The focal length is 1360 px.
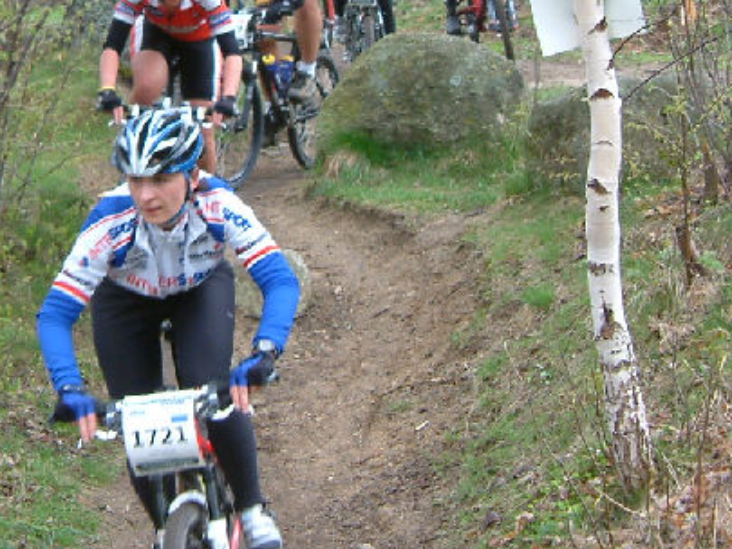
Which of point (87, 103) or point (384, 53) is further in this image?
point (87, 103)

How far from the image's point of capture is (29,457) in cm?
703

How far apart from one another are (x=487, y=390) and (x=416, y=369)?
3.15ft

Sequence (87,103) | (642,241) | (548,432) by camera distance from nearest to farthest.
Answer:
(548,432)
(642,241)
(87,103)

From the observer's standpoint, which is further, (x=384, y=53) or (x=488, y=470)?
(x=384, y=53)

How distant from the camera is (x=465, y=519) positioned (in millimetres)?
5953

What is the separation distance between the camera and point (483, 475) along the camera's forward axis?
247 inches

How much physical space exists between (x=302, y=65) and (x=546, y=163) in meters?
2.93

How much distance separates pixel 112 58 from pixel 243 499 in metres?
3.81

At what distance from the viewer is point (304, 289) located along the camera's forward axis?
9.10m

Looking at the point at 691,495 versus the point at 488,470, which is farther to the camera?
the point at 488,470

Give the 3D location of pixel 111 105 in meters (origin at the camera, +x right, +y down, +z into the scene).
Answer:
(-1.44, -0.95, 7.56)

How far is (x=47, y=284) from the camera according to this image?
9286 millimetres

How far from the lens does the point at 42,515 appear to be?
6.44 meters

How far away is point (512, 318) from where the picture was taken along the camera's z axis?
310 inches

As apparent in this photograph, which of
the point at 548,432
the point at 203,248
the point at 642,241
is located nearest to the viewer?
the point at 203,248

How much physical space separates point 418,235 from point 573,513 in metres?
4.87

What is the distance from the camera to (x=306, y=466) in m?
7.18

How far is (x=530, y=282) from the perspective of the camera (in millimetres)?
8108

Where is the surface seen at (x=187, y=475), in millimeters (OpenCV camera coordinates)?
(-616, 691, 4689)

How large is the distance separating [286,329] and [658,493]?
1.48 meters

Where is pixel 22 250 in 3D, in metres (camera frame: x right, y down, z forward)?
(-2.42, -0.17, 9.48)

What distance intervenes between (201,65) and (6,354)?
2.27 m
